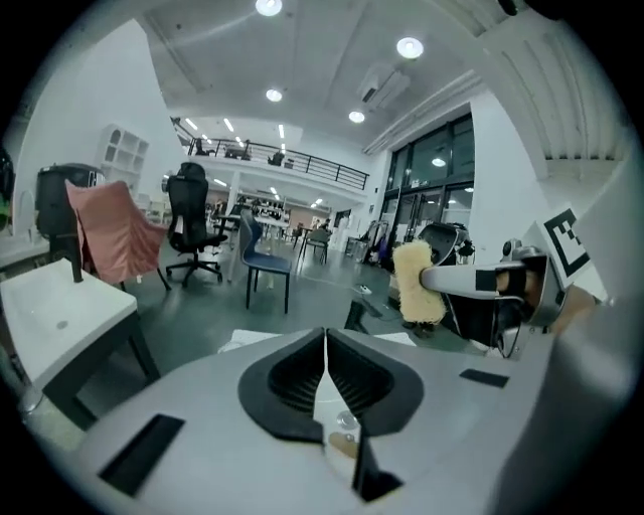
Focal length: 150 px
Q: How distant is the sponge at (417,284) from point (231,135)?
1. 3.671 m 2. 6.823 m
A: 2. 6.823 m
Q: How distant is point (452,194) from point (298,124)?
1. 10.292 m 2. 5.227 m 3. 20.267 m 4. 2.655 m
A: 2. 5.227 m
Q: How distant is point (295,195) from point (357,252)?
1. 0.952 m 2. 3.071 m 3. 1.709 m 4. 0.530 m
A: 2. 3.071 m
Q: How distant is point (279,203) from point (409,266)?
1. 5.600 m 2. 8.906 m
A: 1. 5.600 m
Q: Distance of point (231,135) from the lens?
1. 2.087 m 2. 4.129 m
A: 2. 4.129 m
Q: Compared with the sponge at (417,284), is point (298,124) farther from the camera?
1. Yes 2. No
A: 1. Yes
